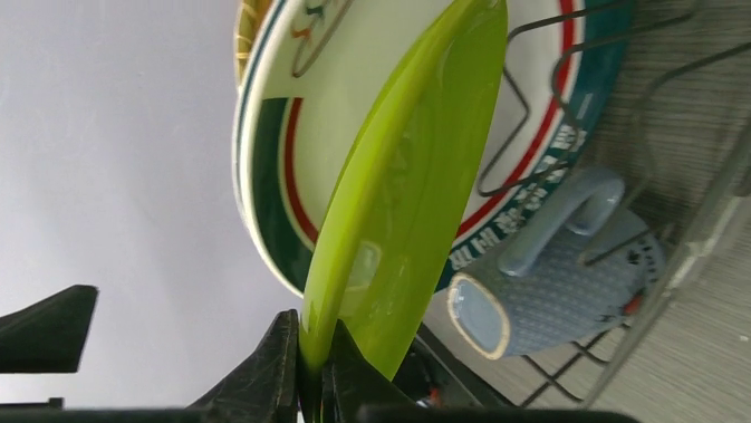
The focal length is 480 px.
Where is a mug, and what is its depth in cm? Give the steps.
Position in the image: (532, 300)
Opposite edges: (477, 350), (635, 215)
Span in the image = sqrt((635 - 477)^2 + (350 - 215)^2) = 208 px
Real span ≈ 10.1 cm
Depth = focal length * real span / span in the image = 480 * 10.1 / 208 = 23.3 cm
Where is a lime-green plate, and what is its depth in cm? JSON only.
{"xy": [411, 164], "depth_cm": 13.8}
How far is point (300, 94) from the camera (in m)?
0.176
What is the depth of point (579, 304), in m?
0.224
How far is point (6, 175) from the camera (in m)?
0.566
